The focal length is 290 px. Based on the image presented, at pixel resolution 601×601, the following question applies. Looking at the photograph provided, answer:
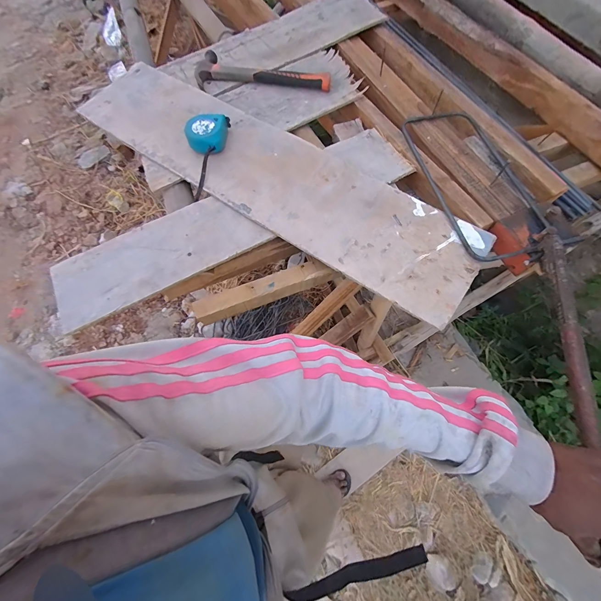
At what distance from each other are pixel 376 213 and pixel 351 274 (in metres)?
0.135

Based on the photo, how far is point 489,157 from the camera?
554mm

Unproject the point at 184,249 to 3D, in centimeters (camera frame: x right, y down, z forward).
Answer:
(-21.4, -9.4, 52.8)

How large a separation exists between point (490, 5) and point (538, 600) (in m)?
1.966

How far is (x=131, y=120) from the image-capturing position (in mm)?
687

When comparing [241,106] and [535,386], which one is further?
[535,386]

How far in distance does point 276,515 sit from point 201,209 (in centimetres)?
54.8

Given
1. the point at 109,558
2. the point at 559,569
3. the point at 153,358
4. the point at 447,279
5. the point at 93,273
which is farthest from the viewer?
the point at 559,569

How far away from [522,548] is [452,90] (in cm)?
159.5

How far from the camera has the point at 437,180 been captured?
54.1cm

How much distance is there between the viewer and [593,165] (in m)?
0.610

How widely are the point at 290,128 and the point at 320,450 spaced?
126.7 centimetres

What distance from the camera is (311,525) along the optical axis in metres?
0.629

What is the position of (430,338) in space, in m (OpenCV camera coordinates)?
(0.638, 0.186, 1.415)

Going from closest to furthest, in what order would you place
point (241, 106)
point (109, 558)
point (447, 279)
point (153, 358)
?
point (109, 558) → point (153, 358) → point (447, 279) → point (241, 106)

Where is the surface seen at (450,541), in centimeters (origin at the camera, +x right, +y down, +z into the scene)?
(60.6, 97.6, 116.4)

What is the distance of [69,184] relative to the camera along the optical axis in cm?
202.2

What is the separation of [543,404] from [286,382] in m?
1.672

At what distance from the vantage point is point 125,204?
6.406ft

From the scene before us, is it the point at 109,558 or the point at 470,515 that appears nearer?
the point at 109,558

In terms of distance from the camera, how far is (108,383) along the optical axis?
0.188 m

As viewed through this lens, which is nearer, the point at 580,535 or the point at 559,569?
the point at 580,535

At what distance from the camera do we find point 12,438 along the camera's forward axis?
135 mm
